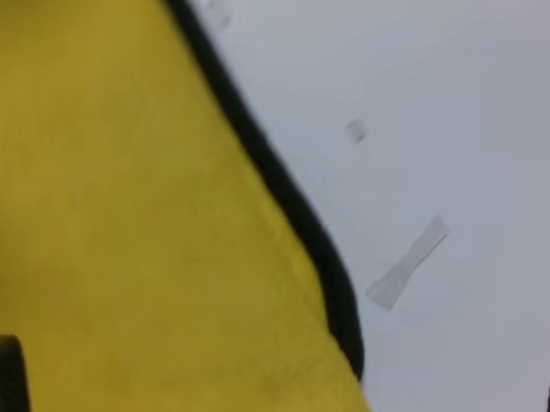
Q1. From the camera, how far is point (148, 164)?
A) 419 mm B) 204 mm
A1. B)

Q2. Say which is nearer to the lens: point (300, 365) or point (366, 197).
A) point (300, 365) B) point (366, 197)
A2. A)

Q3. Of the two, point (363, 212) and point (144, 389), which is closest to the camera?
A) point (144, 389) B) point (363, 212)
A3. A)

Q4. What's the depth of point (532, 255) in this frame?
A) 429 mm B) 246 mm
A4. B)

Q5. What is the Euclidean distance between point (144, 389) and point (532, 255)?
A) 68 mm B) 144 mm
A5. B)

Q6. How much distance separates the camera from point (521, 381)?
A) 381 mm B) 619 mm C) 144 mm D) 234 mm
A6. D)

